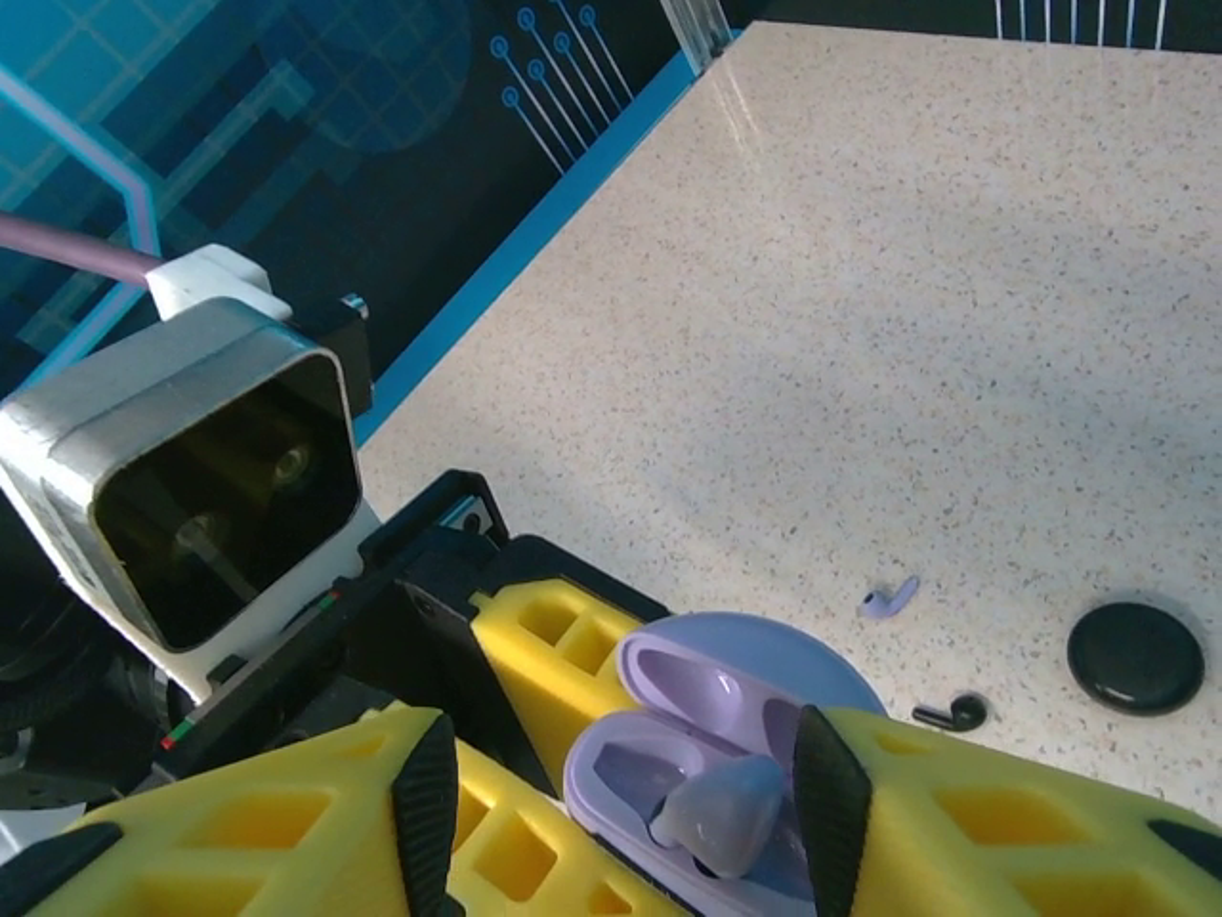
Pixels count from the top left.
The estimated depth of the round black disc seen at 1135,658 from the camera is 12.4 in.
A gripper closing on the earbud seen at 718,812 needs an opening of about 0.5 in.
The direct distance between the round black disc seen at 1135,658 and the charging case seen at 722,682 works out to 11.5 in.
The camera is separated from the charging case seen at 722,682 by 4.5 in.
